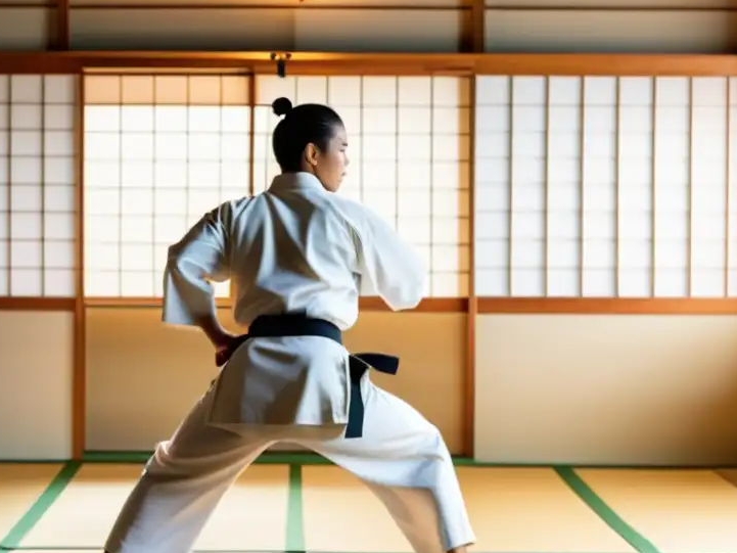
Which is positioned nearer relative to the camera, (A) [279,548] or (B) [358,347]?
(A) [279,548]

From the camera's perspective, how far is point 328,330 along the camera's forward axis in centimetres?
357

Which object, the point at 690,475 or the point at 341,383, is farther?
the point at 690,475

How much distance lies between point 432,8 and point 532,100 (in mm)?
618

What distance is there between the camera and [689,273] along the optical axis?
611 centimetres

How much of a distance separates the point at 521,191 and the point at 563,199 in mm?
196

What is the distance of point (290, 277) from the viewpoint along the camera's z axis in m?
3.52

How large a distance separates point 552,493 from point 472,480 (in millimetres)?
391

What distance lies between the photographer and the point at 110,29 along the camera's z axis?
6117 millimetres

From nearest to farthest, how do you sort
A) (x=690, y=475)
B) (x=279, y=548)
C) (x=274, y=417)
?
(x=274, y=417) < (x=279, y=548) < (x=690, y=475)

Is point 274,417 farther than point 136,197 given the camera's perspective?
No

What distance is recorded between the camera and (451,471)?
3.71 m

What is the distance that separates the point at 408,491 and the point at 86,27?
130 inches

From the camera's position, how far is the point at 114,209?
6.16 m

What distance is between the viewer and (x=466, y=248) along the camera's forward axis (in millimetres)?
6190

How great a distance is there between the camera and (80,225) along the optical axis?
6.06m

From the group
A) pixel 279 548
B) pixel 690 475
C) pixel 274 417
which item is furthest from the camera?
pixel 690 475

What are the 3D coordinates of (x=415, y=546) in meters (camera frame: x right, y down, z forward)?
(0.13, 0.75, 3.74)

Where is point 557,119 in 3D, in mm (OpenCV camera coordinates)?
(855, -712, 6099)

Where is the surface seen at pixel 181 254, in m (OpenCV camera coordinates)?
(-0.50, -0.06, 3.58)

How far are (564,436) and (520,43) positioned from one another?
5.90ft

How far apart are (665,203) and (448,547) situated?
287 cm

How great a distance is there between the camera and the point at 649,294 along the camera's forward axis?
241 inches
